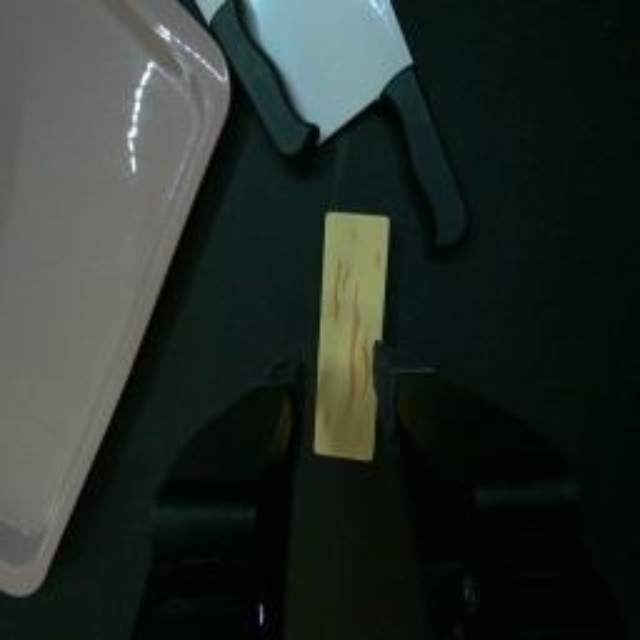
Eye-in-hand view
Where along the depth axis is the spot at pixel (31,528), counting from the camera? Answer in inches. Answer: 7 in or so.
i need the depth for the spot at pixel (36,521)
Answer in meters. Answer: I'd say 0.18 m.
